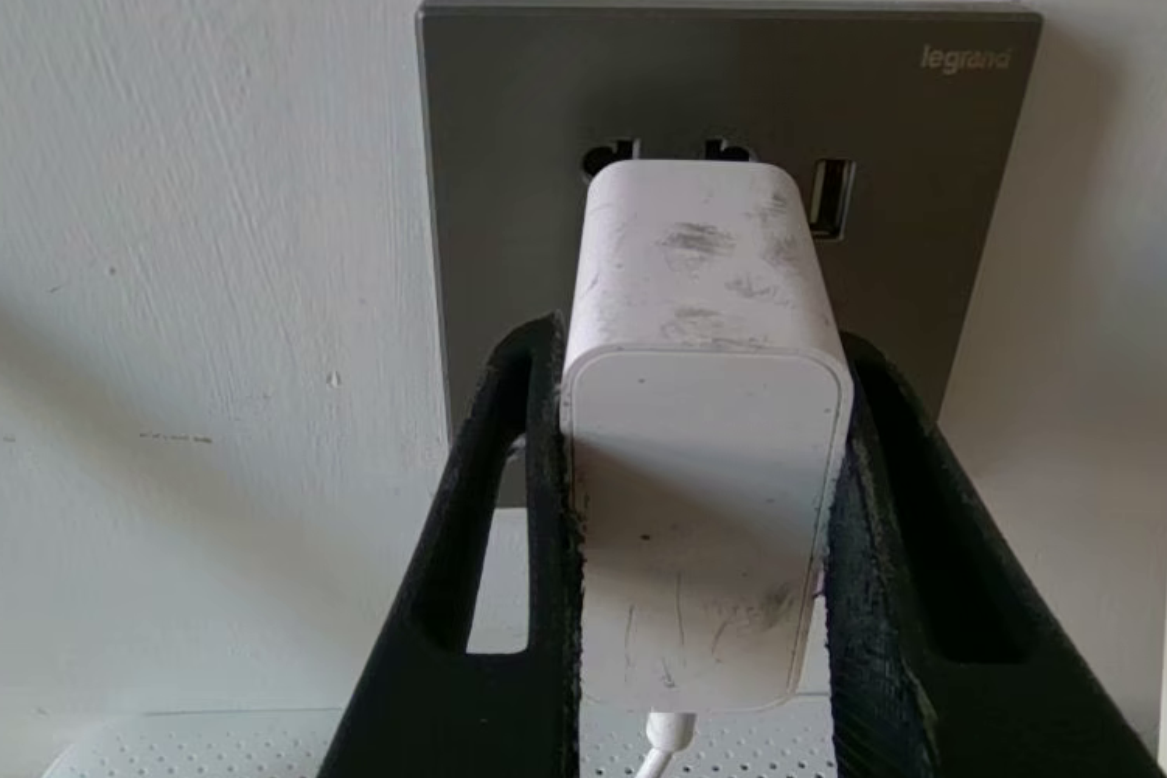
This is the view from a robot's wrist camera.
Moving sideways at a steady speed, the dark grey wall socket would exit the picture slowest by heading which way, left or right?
left
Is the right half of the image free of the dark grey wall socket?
no
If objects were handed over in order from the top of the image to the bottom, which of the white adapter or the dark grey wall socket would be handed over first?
the dark grey wall socket
